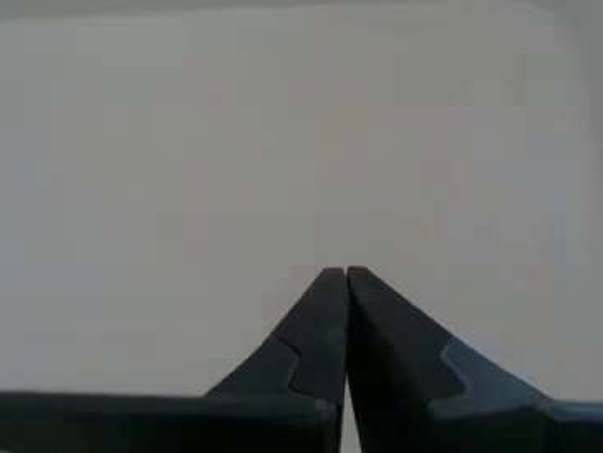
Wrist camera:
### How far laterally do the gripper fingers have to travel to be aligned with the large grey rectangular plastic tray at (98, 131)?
Should be 0.086 metres to the left.

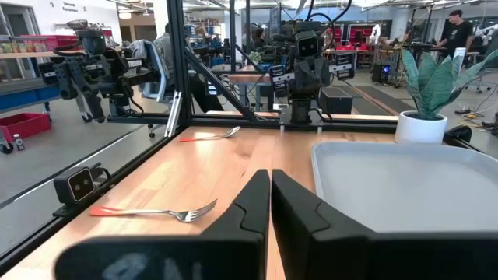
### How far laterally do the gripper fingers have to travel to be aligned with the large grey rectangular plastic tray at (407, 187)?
Should be 0.279 metres to the right.

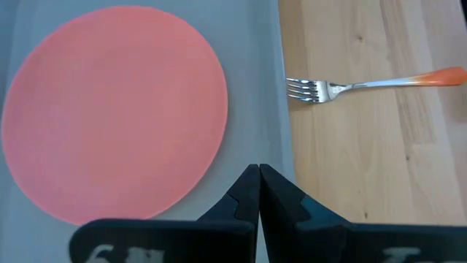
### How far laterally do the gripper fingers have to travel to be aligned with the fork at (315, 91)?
Should be 0.079 metres to the right.

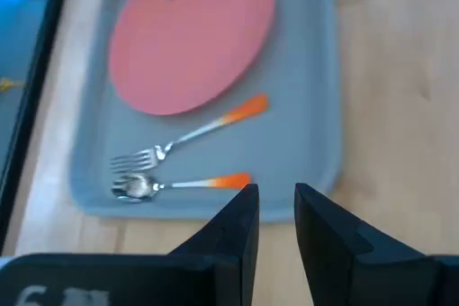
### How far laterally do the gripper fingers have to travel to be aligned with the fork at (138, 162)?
Should be 0.152 metres to the left.

